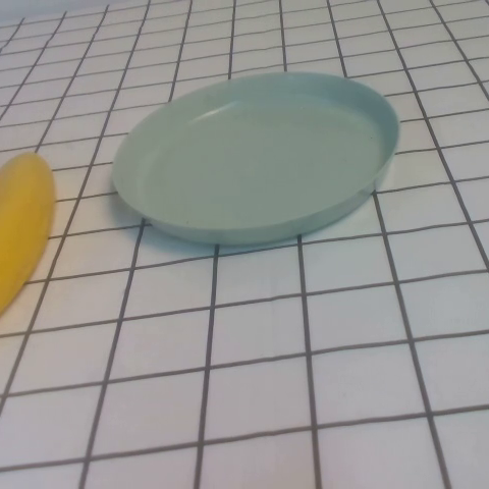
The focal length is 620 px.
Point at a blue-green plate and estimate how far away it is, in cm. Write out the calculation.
Pixel: (262, 158)
Endpoints: (113, 180), (397, 139)
Size in pixels = √((397 - 113)² + (180 - 139)²) = 287 px
Physical size ≈ 18.3 cm
Depth = focal length × physical size / size in pixels = 620 × 18.3 / 287 = 39.5 cm
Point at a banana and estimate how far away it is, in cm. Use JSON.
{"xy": [23, 182], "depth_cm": 37.7}
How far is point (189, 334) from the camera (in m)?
0.314
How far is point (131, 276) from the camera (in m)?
0.352
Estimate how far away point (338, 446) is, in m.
0.257
